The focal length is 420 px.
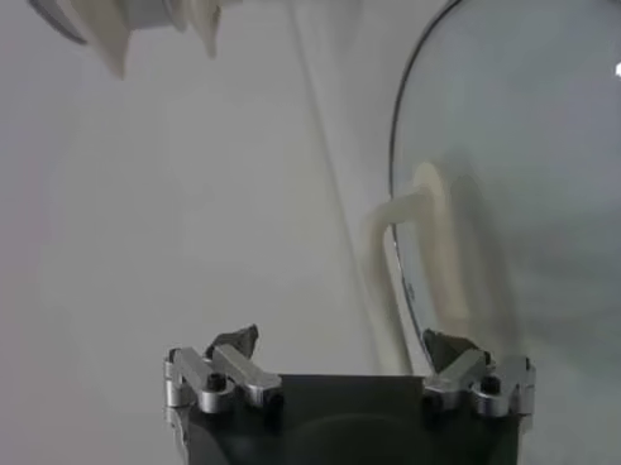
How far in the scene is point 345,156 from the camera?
0.489 m

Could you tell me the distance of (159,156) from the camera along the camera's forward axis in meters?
0.565

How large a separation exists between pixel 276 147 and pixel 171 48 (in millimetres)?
197

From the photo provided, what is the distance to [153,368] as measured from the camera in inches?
21.02

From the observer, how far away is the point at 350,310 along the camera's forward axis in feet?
1.884

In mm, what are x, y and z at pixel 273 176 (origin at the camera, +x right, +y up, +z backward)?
(-50, 78, -581)

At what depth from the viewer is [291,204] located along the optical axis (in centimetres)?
58.0

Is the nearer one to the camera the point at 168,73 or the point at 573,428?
the point at 573,428

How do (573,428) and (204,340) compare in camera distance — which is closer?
(573,428)

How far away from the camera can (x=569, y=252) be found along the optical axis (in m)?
0.181

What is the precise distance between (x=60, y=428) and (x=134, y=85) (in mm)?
448

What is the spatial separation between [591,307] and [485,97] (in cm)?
11.3

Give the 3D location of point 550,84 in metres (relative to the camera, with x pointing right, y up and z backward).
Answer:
(0.100, 0.062, -0.169)

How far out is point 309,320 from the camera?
56.6cm

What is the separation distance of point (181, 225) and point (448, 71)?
1.366 feet

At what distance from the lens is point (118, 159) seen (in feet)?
1.829

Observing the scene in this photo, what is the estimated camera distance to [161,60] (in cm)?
57.8

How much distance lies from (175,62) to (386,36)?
37.7 cm

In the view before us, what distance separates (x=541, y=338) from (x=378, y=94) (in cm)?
22.6

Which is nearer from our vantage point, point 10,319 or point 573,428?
point 573,428

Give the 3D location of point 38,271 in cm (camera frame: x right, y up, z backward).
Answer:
(-34.1, -4.8, -53.1)
